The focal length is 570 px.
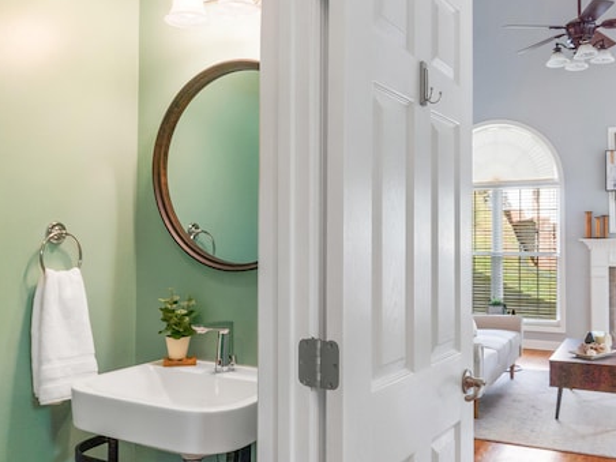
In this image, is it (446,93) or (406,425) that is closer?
(406,425)

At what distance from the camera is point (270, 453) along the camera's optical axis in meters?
1.11

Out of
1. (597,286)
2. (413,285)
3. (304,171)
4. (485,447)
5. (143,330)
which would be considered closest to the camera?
(304,171)

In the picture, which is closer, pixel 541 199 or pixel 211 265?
pixel 211 265

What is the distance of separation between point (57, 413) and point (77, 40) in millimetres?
1200

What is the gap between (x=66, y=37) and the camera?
6.06ft

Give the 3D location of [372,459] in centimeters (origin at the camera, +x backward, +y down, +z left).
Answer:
(-113, 46, -13)

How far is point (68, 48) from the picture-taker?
1.85 m

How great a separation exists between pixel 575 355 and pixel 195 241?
3157 mm

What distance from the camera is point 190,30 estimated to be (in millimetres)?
1950

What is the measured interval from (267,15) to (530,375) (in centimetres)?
502

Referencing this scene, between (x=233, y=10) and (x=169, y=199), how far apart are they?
2.18ft

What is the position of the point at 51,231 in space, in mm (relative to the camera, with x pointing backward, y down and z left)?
(-1796, 1, 797)

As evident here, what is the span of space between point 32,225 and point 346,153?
3.73 ft

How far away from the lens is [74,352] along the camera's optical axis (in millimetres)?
1770

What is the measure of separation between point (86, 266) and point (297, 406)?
1.11 metres

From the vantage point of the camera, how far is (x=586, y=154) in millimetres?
6335

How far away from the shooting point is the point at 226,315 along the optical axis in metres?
1.82

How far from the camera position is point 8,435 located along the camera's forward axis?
5.50 feet

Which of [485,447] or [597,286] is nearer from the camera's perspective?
[485,447]

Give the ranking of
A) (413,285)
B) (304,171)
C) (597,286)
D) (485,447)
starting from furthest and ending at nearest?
(597,286), (485,447), (413,285), (304,171)

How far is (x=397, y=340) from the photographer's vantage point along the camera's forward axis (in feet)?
4.08

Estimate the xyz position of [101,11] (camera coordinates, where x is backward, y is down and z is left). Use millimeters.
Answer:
(-1950, -739, 694)
